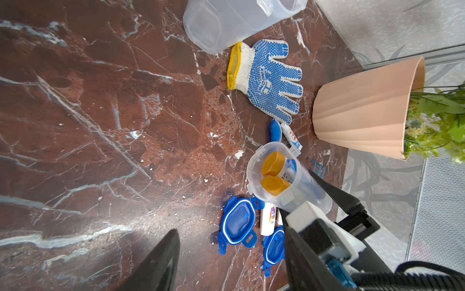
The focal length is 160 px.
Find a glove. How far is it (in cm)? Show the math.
Position in the image: (259, 76)
Edge pixels: (259, 108), (273, 40)
Span in pixels = sqrt((273 - 259)**2 + (108 - 40)**2) = 69 px
Real span ~ 13.0 cm
Depth = focal length * real span / span in pixels = 160 * 13.0 / 69 = 30.1 cm
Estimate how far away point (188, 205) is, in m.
0.258
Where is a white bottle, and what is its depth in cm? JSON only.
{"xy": [268, 211], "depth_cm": 34.2}
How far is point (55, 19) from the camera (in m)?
0.154
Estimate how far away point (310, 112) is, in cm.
44.2
